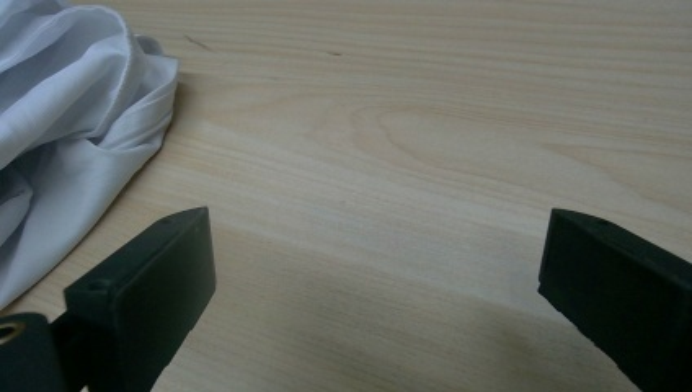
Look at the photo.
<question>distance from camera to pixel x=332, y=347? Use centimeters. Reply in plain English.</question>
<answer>The scene depth at pixel x=332, y=347 is 11.0cm.</answer>
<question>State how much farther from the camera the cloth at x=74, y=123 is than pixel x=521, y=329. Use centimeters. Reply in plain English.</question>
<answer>Along the viewing axis, the cloth at x=74, y=123 lies beyond pixel x=521, y=329 by 4.4cm.</answer>
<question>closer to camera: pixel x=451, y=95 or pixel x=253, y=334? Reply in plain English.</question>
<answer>Measured from the camera, the closer of pixel x=451, y=95 and pixel x=253, y=334 is pixel x=253, y=334.</answer>
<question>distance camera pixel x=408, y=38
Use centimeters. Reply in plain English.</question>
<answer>From the lens, pixel x=408, y=38 is about 18.8cm away.</answer>
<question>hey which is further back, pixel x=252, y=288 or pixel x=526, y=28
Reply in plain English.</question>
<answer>As for pixel x=252, y=288 and pixel x=526, y=28, the farther away is pixel x=526, y=28.</answer>
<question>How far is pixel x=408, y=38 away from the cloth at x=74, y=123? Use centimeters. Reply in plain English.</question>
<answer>The estimated distance from the cloth at x=74, y=123 to pixel x=408, y=38 is 16.3cm.</answer>
